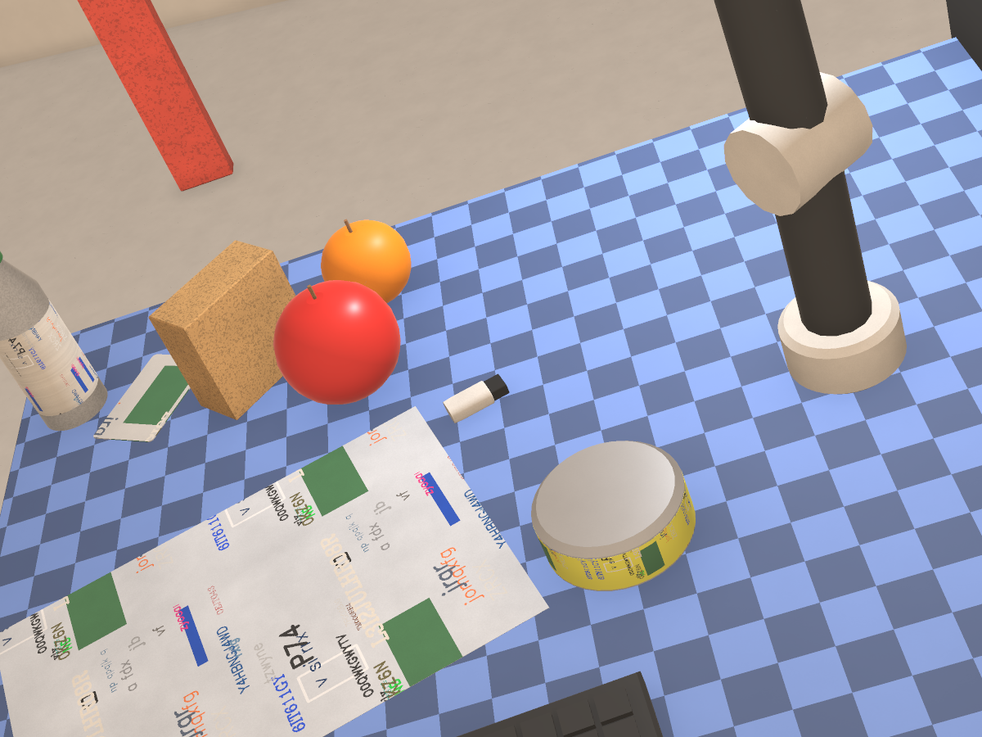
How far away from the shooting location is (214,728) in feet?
2.72

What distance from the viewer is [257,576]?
0.91m

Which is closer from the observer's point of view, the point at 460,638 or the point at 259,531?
the point at 460,638

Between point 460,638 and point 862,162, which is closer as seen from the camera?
point 460,638

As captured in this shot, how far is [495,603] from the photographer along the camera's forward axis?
2.731ft

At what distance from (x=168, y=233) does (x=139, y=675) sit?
2276 mm

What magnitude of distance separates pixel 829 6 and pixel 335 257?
2102 millimetres

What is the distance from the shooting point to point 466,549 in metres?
0.87

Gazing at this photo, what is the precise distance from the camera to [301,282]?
1.13m

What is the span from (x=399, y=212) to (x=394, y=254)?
1.82 m

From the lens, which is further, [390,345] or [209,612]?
[390,345]

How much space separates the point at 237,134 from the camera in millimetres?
3294

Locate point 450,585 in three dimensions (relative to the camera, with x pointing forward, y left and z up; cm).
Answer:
(85.3, 2.3, -12.1)

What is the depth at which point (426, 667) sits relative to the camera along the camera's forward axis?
813mm

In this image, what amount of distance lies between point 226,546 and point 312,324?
0.15 meters

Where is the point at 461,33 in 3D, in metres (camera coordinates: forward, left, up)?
(3.314, 0.065, 0.724)

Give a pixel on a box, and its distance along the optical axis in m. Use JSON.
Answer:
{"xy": [227, 327], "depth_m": 1.007}

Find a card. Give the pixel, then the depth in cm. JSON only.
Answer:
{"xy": [146, 403], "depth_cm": 108.0}

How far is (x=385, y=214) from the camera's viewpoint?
286.1 cm
